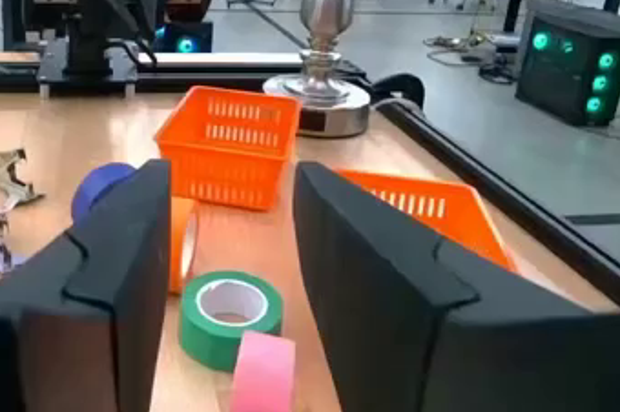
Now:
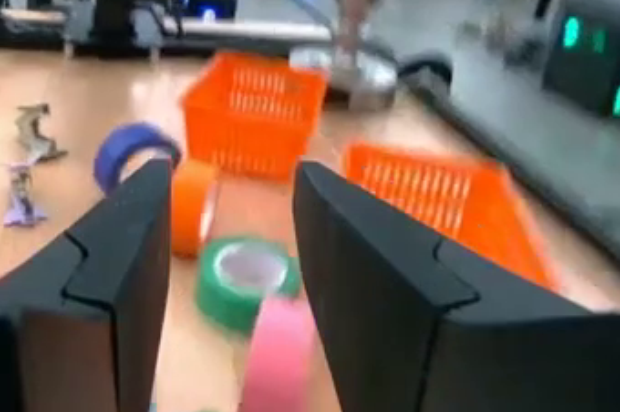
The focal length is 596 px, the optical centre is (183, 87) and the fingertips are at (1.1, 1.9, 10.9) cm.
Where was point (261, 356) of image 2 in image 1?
[245, 390]
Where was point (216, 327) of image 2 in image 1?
[199, 366]
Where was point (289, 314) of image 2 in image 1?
[271, 345]
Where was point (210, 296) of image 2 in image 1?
[194, 333]
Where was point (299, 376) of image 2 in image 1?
[283, 411]
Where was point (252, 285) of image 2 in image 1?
[235, 319]
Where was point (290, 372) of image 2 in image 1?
[274, 406]
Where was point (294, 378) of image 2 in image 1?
out of view
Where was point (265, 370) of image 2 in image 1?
[250, 404]
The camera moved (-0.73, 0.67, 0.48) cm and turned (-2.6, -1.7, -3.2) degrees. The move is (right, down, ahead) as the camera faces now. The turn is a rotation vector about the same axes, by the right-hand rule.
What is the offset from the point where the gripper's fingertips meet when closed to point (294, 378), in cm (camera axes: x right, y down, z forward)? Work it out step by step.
Same point in image 1: out of view, so can't triangulate
Depth ≈ 24.6 cm
Right of the camera = (x - centre x) · depth / focal length = (294 - 183) · 24.6 / 596 = 4.6 cm
Down from the camera = (y - centre y) · depth / focal length = (378 - 87) · 24.6 / 596 = 12.0 cm
From the fingertips = (right, down, depth) - fingertips = (4.6, 12.0, 24.6) - (1.1, 1.9, 10.9) = (3.5, 10.1, 13.7) cm
Between the fingers? no
